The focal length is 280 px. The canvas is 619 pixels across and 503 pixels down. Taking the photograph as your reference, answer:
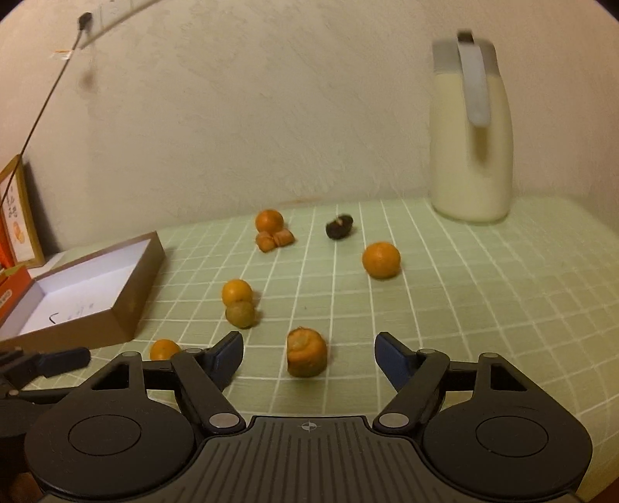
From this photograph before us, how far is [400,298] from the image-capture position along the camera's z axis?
270mm

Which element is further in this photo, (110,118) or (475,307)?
(110,118)

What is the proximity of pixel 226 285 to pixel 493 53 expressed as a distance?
0.449m

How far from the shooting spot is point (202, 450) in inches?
1.82

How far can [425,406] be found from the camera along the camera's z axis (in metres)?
0.062

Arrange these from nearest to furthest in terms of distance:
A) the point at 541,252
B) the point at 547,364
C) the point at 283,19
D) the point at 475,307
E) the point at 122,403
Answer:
the point at 122,403, the point at 547,364, the point at 475,307, the point at 541,252, the point at 283,19

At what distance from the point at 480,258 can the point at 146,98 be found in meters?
0.624

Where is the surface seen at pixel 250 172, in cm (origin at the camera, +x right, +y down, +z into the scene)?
(-10.7, -17.4, 50.6)

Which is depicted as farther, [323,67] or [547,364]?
[323,67]

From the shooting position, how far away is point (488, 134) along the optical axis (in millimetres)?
288

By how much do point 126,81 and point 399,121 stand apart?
53.7 cm

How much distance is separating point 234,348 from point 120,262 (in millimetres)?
429

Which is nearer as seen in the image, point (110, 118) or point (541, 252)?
point (541, 252)

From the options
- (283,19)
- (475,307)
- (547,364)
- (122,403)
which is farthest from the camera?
(283,19)

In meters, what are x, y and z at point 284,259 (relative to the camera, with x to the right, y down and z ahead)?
(-0.031, -0.010, 0.368)

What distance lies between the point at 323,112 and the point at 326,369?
1.324 ft

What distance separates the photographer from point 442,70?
0.953 feet

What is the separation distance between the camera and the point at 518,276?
25.9cm

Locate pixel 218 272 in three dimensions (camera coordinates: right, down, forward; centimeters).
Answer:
(-11.8, 0.6, 37.0)

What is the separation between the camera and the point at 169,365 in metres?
0.086

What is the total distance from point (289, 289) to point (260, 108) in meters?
0.328

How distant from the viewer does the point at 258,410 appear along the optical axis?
191 millimetres

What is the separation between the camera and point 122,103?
0.432 m
